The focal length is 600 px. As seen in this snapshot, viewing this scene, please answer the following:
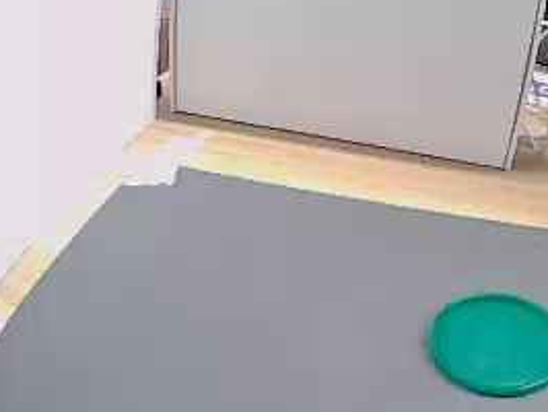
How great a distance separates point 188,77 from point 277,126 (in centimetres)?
10.3

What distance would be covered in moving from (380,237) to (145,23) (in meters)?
0.287

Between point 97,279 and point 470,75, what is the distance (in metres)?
0.347

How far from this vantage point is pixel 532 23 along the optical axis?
0.427 m

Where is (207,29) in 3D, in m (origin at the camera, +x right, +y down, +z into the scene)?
(-0.068, -0.161, 0.522)

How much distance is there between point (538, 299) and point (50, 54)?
380 millimetres

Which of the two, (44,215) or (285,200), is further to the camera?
(285,200)

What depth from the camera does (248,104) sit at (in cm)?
55.3

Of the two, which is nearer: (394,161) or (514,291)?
(514,291)

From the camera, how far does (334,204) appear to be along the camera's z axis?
0.449 m

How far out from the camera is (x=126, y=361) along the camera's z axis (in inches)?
11.92

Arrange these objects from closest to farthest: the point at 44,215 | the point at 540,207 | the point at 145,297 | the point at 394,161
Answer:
the point at 145,297
the point at 44,215
the point at 540,207
the point at 394,161

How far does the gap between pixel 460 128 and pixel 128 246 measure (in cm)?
30.5

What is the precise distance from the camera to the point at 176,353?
313mm

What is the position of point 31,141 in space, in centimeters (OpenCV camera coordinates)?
(-18.1, -4.0, 36.9)

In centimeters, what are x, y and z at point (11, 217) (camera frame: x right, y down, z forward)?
(-19.5, 1.4, 35.6)

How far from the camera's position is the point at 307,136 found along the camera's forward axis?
21.57 inches

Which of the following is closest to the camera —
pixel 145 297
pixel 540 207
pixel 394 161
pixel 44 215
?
pixel 145 297

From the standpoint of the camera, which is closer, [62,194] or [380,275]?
[380,275]

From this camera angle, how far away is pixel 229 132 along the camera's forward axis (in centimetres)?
55.0

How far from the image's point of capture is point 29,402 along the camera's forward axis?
26.2 centimetres

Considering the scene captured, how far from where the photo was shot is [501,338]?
318mm

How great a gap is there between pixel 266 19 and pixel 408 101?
147mm
